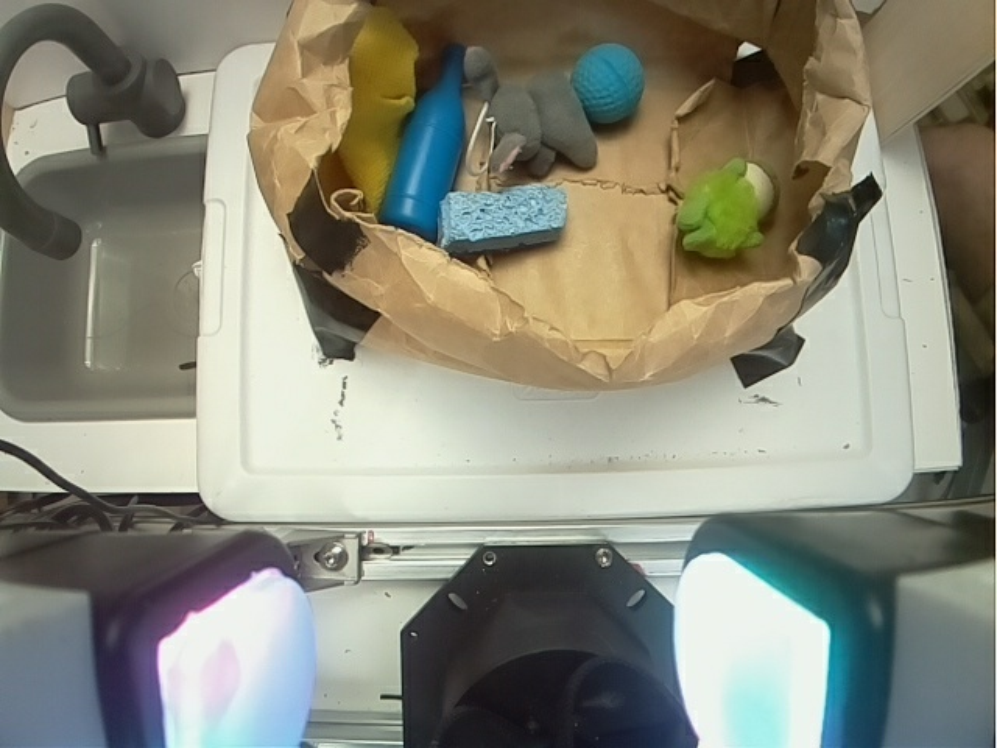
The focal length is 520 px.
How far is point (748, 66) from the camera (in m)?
0.28
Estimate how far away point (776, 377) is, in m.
0.29
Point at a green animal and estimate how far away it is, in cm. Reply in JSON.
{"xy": [725, 203], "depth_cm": 25.4}
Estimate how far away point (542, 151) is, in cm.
27.9
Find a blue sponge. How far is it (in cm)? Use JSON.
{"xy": [521, 217], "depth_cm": 26.4}
